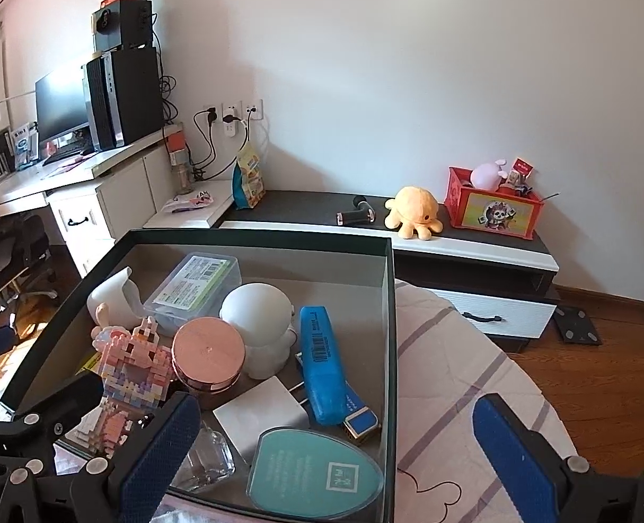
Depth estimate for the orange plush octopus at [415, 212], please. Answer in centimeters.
approximately 97.9cm
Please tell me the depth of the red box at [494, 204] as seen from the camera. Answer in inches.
approximately 38.9in
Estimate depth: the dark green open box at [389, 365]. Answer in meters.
approximately 0.179m
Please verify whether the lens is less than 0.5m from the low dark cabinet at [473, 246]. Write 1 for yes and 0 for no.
0
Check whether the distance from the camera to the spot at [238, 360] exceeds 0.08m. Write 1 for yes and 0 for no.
1
